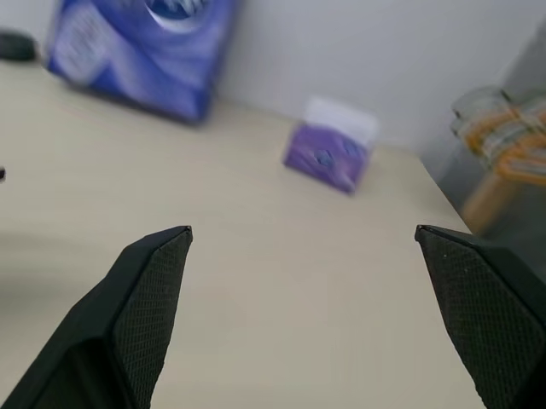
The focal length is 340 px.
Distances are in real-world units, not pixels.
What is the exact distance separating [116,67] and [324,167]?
0.348 m

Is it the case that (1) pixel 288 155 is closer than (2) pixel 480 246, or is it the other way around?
(2) pixel 480 246

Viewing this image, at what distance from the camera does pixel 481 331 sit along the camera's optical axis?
74 millimetres

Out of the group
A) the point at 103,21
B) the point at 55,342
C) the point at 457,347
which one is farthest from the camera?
the point at 103,21

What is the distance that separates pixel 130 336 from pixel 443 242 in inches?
3.16

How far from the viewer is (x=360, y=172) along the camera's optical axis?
0.502 m

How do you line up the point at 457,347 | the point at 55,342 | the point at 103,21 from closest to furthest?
the point at 55,342 < the point at 457,347 < the point at 103,21

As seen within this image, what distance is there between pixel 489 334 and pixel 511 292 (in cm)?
1.2

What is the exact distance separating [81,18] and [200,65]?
182 millimetres

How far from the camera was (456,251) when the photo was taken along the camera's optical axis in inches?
3.33

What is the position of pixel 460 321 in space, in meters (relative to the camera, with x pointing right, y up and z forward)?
(0.047, -0.029, 0.082)

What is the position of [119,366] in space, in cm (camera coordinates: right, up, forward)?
(-2.7, -2.9, 6.0)

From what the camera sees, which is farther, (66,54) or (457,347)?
(66,54)

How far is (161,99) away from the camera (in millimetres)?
518

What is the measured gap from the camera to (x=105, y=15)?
489mm

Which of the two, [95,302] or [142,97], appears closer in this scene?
[95,302]

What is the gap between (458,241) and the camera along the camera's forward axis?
0.084 metres

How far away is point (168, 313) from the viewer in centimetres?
8.5

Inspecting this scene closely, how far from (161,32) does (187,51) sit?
45mm

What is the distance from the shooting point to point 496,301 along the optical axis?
6.9 centimetres

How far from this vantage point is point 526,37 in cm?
62.9

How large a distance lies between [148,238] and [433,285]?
0.081 meters

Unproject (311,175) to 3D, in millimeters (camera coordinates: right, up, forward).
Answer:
(66, 44, 511)
